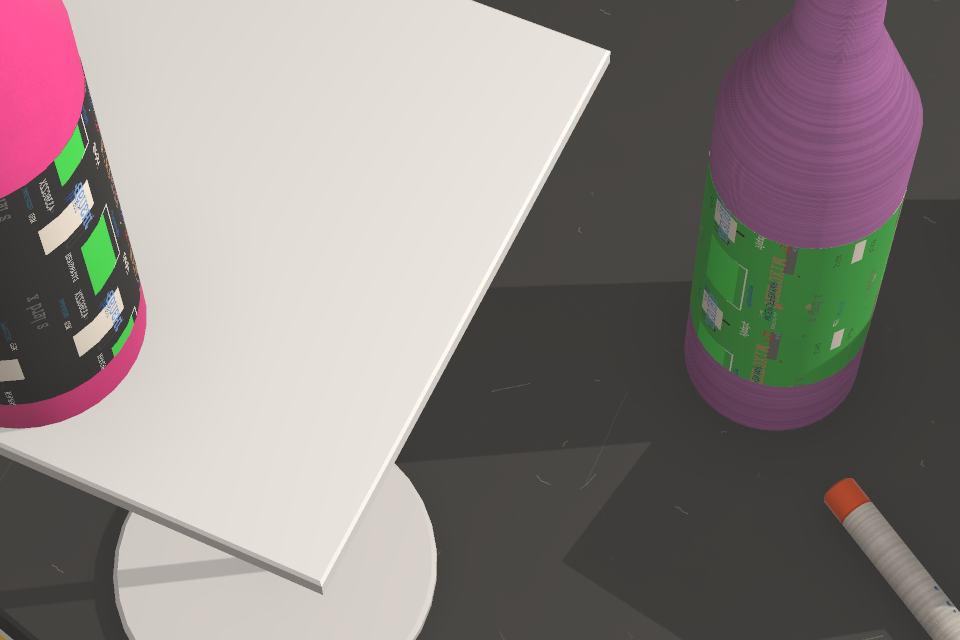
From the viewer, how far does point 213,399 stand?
2.260ft

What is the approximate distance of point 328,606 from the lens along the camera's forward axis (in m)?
0.96

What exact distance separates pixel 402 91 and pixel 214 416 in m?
0.13

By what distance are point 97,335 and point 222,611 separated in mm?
321

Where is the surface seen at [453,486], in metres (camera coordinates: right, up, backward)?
(-0.011, -0.071, -0.998)

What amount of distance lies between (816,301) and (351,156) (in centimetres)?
25.4

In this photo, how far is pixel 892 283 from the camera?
104.5cm

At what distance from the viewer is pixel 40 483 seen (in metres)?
1.00

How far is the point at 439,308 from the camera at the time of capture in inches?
27.68

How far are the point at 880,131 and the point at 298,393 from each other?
0.856 ft

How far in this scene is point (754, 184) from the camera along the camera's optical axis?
0.86m

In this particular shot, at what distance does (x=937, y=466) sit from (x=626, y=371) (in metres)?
0.14

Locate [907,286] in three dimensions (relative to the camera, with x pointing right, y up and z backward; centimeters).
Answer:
(19.0, 1.5, -104.4)

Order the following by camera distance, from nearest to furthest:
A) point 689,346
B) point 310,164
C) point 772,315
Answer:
1. point 310,164
2. point 772,315
3. point 689,346

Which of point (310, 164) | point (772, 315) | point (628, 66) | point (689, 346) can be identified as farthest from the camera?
point (628, 66)

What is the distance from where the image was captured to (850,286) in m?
0.91

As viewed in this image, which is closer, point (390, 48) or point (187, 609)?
point (390, 48)

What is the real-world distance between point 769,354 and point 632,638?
12.9 centimetres

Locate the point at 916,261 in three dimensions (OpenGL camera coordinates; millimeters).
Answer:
(195, 26, -1050)

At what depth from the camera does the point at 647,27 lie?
3.661 feet

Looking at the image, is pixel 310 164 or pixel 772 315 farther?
pixel 772 315

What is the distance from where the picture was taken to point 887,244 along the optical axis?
908 millimetres
